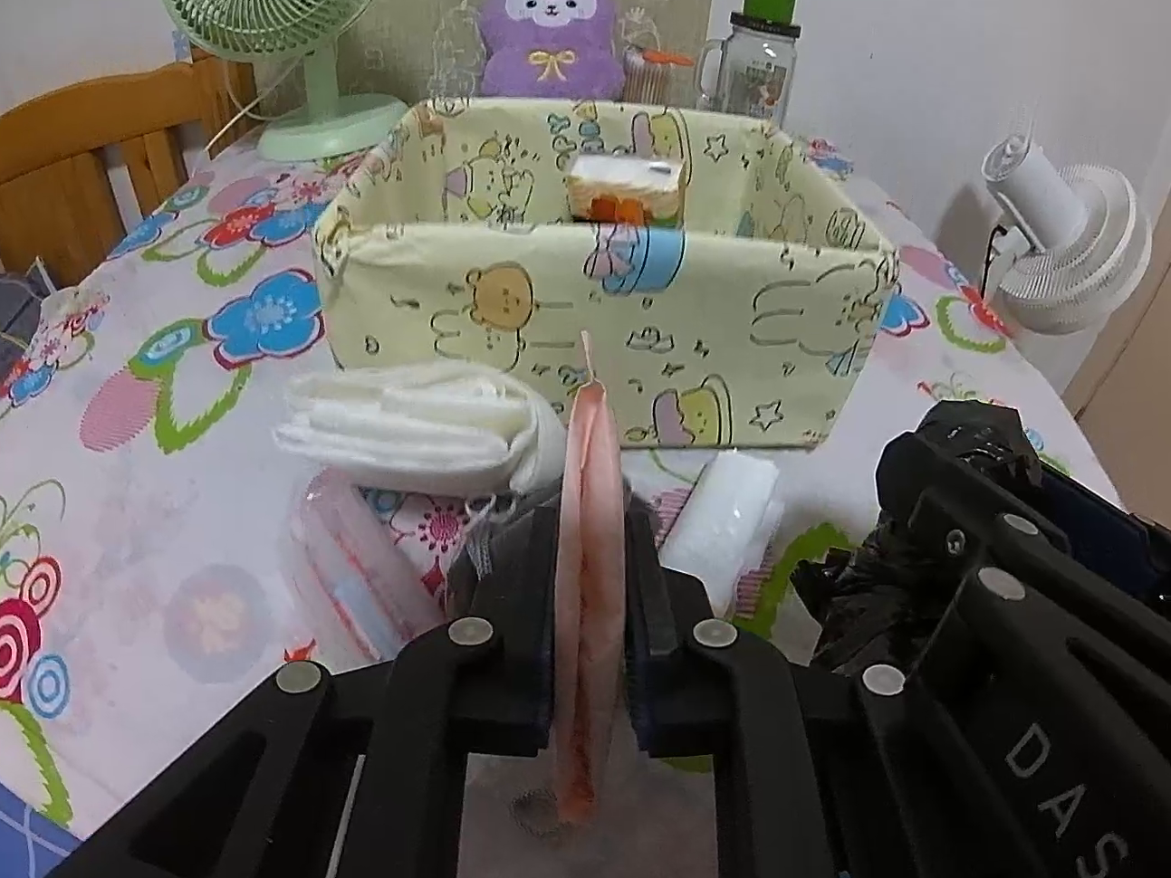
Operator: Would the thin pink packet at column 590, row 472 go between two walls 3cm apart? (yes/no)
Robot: Yes.
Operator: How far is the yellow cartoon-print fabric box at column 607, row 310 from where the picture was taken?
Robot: I'd estimate 16.9cm.
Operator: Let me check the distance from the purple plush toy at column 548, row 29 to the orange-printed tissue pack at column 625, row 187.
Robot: Looks like 33.2cm.
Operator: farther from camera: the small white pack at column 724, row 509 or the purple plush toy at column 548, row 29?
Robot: The purple plush toy, by depth.
